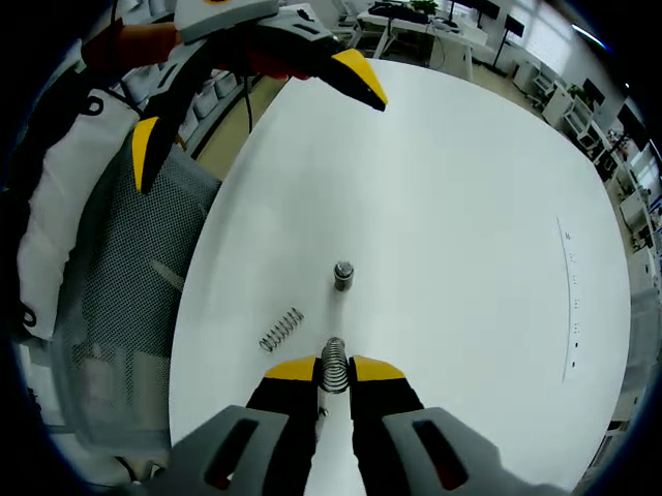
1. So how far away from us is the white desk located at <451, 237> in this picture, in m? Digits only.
0.232
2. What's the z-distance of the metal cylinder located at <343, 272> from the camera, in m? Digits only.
0.164
